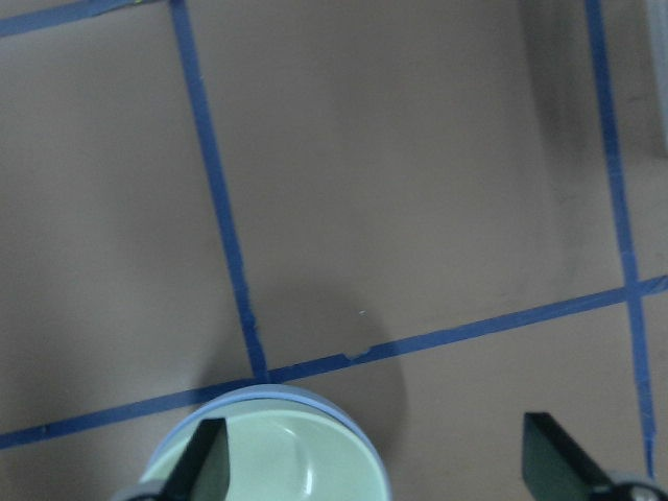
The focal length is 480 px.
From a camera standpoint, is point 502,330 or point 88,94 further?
point 502,330

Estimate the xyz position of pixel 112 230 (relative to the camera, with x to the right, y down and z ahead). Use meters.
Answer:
(-0.135, -0.013, 0.293)

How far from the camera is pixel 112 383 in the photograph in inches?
11.96

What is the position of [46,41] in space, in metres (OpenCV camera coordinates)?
(-0.166, -0.121, 0.277)

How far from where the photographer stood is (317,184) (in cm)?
29.5

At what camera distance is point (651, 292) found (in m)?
0.314

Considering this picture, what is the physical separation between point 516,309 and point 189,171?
0.727 ft

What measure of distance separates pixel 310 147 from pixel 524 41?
144 millimetres

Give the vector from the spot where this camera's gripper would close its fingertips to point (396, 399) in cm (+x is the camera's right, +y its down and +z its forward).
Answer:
(2.7, 3.8, 15.4)

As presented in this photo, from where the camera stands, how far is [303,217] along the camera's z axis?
0.297 m

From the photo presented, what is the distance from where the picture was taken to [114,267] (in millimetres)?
295

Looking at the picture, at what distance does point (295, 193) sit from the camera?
11.63 inches

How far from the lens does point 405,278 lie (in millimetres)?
305

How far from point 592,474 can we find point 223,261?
23.1 centimetres

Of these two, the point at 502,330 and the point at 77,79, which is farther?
the point at 502,330

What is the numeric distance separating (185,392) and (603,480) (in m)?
0.254

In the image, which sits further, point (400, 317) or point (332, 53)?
point (400, 317)

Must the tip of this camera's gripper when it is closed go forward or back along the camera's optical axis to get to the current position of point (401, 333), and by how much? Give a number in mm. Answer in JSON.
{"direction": "forward", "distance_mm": 149}

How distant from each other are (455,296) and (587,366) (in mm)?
101

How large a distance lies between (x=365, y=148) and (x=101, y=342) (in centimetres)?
20.2

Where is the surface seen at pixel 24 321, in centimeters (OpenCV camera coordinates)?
(-19.1, 4.3, 29.7)

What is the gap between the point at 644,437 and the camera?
1.071 feet

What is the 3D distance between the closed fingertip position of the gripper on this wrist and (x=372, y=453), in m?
0.118

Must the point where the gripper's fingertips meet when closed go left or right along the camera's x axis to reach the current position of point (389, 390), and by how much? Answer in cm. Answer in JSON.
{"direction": "right", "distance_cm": 2.3}

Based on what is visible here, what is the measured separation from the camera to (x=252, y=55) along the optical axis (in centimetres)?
28.4
